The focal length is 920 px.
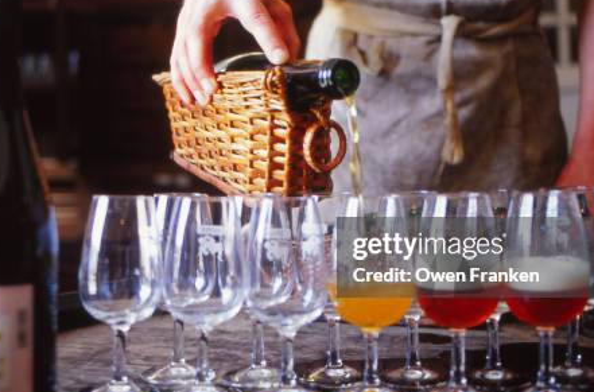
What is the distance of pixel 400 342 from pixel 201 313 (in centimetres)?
39

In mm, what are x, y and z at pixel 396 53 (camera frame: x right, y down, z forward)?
(194, -278, 1787)

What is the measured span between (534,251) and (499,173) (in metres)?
0.75

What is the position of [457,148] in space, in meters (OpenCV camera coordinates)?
(0.31, -0.09, 1.77)

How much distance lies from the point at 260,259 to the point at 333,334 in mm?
169

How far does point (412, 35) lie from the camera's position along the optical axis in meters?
1.79

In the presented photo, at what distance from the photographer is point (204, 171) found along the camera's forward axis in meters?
1.40

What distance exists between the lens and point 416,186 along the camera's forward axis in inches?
71.7

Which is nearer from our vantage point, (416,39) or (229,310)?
(229,310)

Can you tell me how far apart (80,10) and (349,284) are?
2.99 m

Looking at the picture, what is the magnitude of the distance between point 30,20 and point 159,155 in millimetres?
888

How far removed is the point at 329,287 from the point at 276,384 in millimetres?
123

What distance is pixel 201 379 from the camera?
3.39 ft

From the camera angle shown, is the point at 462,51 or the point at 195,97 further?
the point at 462,51

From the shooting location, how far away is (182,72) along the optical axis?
1357mm

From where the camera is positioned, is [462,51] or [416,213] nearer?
[416,213]

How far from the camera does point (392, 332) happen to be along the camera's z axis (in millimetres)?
1370

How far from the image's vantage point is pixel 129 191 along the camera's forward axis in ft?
12.4

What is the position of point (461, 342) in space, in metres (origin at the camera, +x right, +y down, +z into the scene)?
(0.19, 0.17, 1.05)

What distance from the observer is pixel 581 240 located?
1.09m

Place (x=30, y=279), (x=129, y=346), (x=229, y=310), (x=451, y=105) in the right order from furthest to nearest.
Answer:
(x=451, y=105) > (x=129, y=346) > (x=229, y=310) > (x=30, y=279)

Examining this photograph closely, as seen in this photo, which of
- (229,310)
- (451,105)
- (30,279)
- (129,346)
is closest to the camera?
(30,279)

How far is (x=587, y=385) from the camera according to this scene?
105cm
